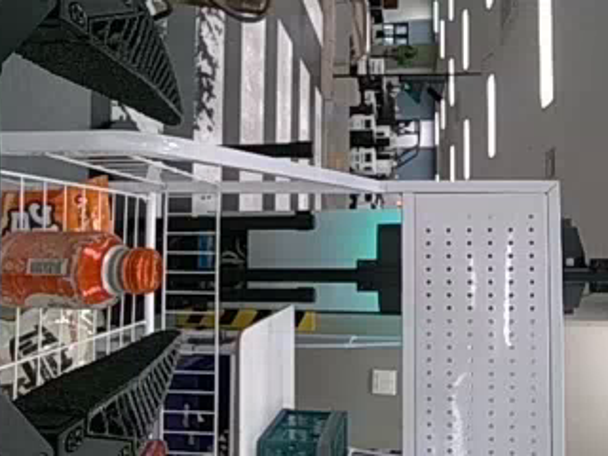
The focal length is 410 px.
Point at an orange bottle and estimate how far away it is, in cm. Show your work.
Pixel: (65, 270)
Endpoints: (80, 232), (80, 308)
Apparent size = 308 - 232 = 76 px
Actual size ≈ 6.1 cm
Distance = focal length * actual size / apparent size = 410 * 6.1 / 76 = 32.9 cm
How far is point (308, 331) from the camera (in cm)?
217.8
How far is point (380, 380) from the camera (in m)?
2.107
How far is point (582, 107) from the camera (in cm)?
324.2
